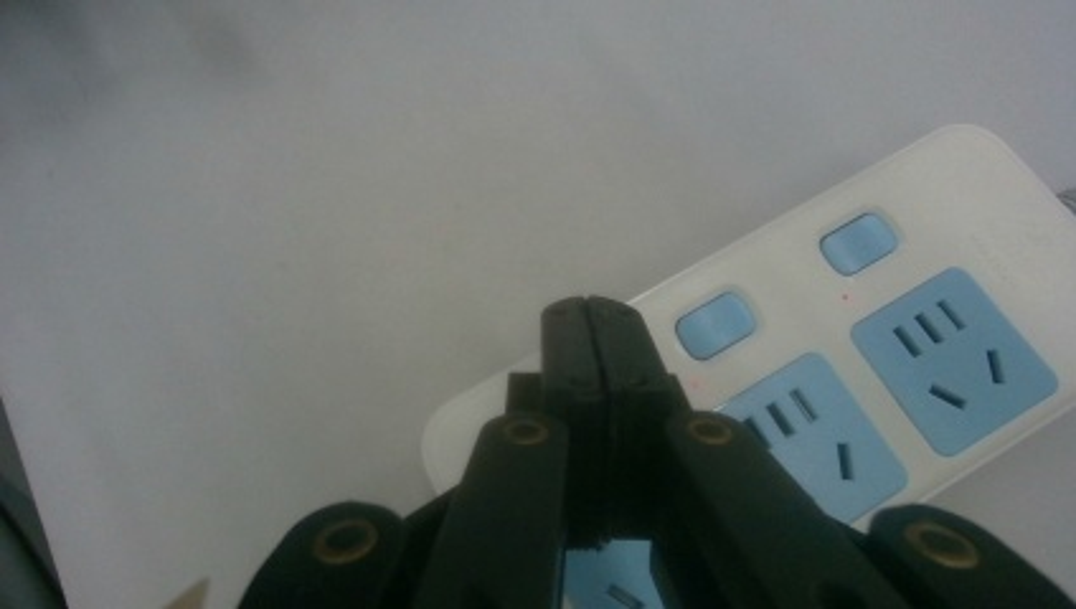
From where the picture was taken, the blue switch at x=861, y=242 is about 133 mm away.
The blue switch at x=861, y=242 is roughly 11 mm across.
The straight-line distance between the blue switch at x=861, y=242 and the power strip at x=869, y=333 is 23 mm.
